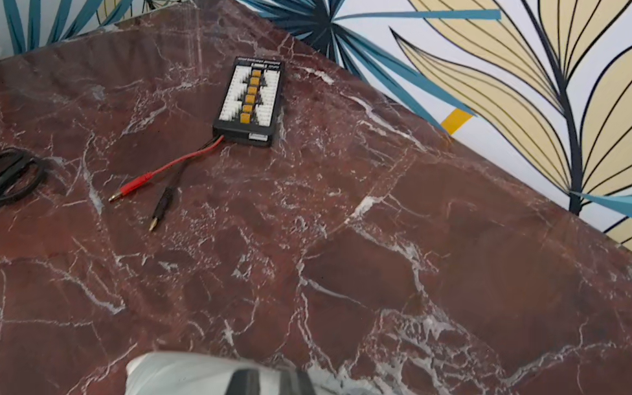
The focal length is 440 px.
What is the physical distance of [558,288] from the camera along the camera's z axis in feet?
1.376

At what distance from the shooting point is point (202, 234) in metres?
0.402

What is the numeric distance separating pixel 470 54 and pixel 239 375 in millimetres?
467

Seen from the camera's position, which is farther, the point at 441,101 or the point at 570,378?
the point at 441,101

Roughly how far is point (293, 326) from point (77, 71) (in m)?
0.422

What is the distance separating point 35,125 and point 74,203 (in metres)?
0.133

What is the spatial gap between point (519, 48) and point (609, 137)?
0.112m

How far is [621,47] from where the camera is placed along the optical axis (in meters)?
0.394

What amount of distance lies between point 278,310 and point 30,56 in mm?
474

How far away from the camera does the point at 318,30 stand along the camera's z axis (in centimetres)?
61.0

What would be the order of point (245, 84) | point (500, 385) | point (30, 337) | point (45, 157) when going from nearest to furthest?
point (30, 337) < point (500, 385) < point (45, 157) < point (245, 84)

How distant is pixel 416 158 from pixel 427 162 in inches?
0.48

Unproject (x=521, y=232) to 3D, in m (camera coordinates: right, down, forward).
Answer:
(0.197, 0.028, 0.456)

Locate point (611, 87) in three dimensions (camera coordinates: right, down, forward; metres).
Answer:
(0.262, -0.095, 0.414)

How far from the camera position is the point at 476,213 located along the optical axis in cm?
46.3

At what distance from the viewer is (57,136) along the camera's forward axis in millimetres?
454

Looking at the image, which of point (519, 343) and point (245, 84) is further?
point (245, 84)

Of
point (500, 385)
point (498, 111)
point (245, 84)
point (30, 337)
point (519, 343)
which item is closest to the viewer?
point (30, 337)

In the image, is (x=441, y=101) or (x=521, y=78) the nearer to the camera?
(x=521, y=78)

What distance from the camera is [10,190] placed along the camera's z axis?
1.314ft

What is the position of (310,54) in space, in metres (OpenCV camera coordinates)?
(-0.010, -0.196, 0.620)

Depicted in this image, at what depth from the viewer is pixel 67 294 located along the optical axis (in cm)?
34.8

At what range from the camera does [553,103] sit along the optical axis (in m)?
0.453
